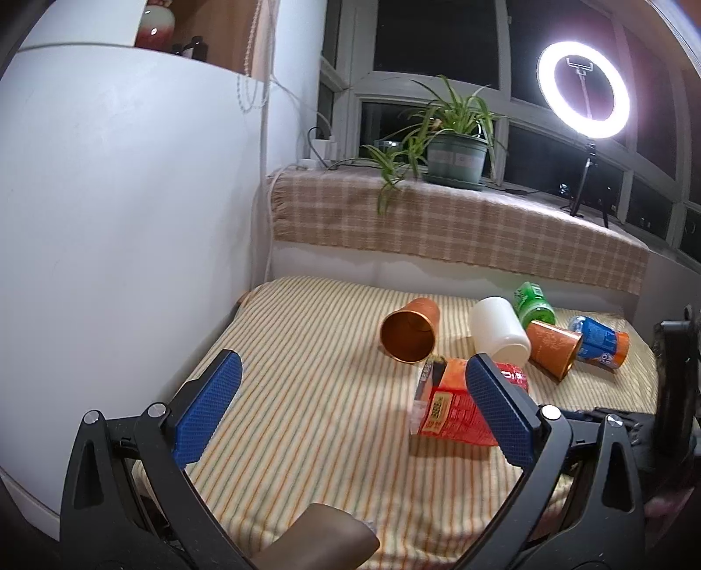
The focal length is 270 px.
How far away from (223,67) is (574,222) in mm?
674

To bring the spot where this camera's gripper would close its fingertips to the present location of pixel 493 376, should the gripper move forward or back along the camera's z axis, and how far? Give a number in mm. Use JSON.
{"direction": "back", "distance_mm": 45}

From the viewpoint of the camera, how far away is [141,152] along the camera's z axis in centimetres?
20.1

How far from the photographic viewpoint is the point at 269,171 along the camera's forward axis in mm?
486

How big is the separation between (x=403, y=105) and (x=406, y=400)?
45.81 inches

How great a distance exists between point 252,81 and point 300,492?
1.866ft

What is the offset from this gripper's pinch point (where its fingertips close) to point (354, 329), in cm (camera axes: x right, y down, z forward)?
(0.5, 3.8, 25.2)

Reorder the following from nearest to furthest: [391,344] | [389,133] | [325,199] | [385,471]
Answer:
1. [385,471]
2. [391,344]
3. [325,199]
4. [389,133]

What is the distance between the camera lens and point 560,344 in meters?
0.265

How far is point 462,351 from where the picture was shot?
0.343 meters

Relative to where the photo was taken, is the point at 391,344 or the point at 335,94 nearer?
the point at 391,344

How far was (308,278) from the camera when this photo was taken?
0.526 metres

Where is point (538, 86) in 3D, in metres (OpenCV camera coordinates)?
(0.865, -0.886, 0.776)

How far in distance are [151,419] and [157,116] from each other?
12.34 inches

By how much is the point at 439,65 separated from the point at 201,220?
3.796 ft

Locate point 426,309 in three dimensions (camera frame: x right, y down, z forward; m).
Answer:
(0.092, 0.039, 0.324)

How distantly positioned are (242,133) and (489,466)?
1.835ft

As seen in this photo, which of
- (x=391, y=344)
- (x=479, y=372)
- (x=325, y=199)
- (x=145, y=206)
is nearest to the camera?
(x=479, y=372)

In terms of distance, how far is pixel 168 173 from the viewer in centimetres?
25.4

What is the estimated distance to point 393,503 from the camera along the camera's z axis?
0.522ft

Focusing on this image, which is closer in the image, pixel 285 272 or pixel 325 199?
pixel 325 199

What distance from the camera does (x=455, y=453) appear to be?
0.202 metres

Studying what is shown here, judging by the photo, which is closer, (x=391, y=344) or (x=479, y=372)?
(x=479, y=372)

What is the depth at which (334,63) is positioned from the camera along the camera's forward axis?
2.866 feet

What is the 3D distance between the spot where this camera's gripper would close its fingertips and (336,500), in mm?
147

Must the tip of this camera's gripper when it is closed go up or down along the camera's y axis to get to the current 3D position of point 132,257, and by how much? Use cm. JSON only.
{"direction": "up", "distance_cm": 5.7}

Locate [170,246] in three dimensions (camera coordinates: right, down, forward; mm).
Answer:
(-229, -40, 285)
